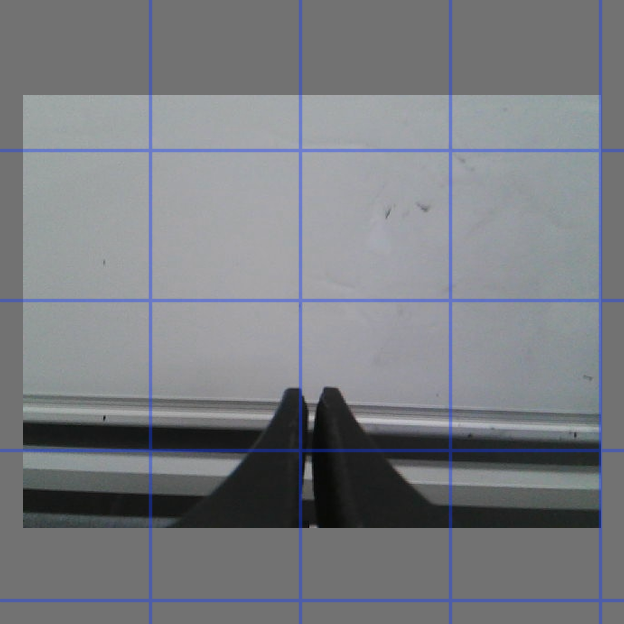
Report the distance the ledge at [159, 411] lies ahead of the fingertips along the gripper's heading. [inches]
5.3 inches
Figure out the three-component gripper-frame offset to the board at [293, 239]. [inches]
left: 0.3 inches / up: 0.7 inches / forward: 5.0 inches
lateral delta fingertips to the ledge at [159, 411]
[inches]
left: 3.6 inches
